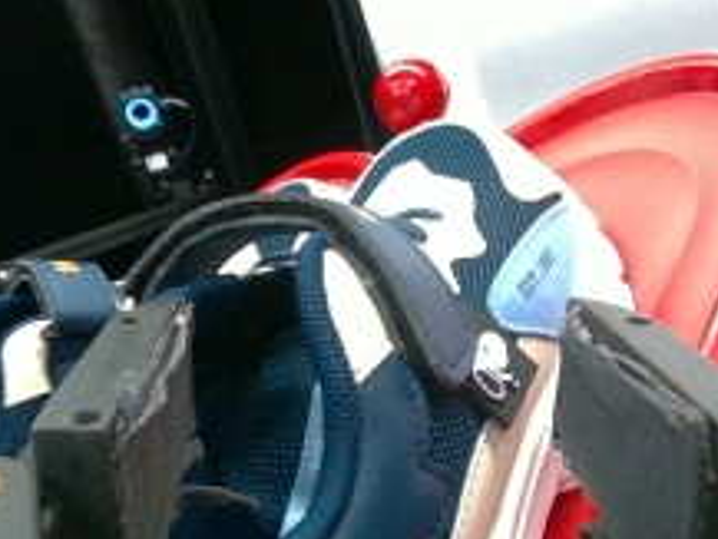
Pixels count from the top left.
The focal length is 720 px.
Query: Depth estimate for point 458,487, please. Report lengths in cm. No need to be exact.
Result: 13 centimeters
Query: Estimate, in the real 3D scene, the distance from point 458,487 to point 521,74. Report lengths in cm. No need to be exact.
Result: 158 centimeters
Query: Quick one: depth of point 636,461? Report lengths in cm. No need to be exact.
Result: 8 centimeters
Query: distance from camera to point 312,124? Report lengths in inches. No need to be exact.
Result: 59 inches
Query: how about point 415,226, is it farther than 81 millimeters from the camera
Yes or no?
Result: yes
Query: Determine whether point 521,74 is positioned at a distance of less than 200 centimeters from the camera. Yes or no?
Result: yes
